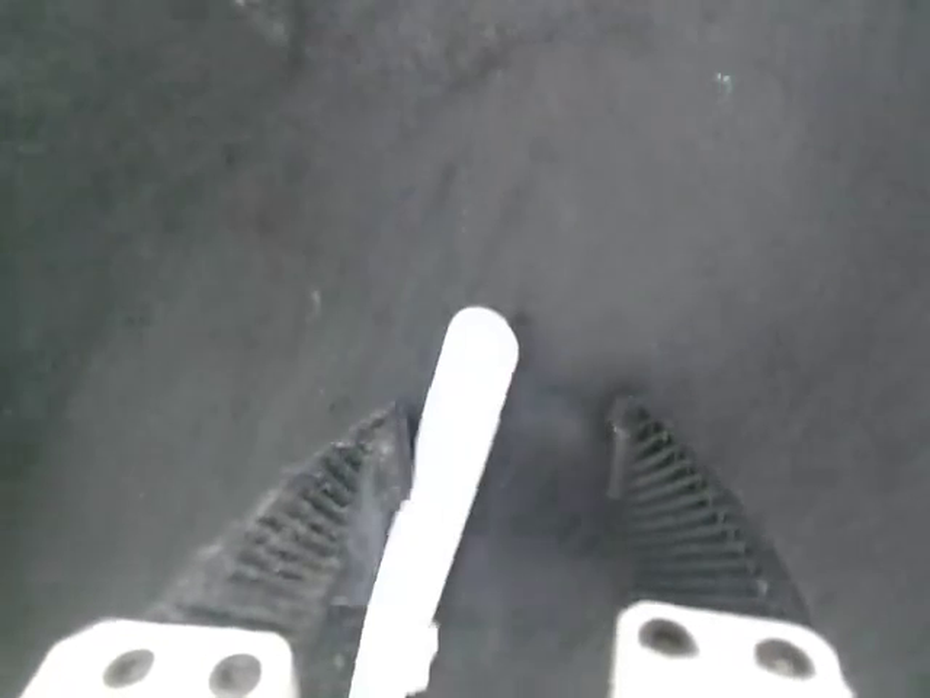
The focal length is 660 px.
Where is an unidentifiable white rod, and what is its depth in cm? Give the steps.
Pixel: (458, 438)
Opposite edges: (407, 499), (467, 516)
Size in the image = √((467 − 407)² + (516 − 499)²) = 62 px
True size ≈ 1.2 cm
Distance = focal length × true size / size in the image = 660 × 1.2 / 62 = 12.8 cm
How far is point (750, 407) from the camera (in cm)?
12.8
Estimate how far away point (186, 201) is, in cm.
11.5
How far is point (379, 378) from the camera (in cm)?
12.6
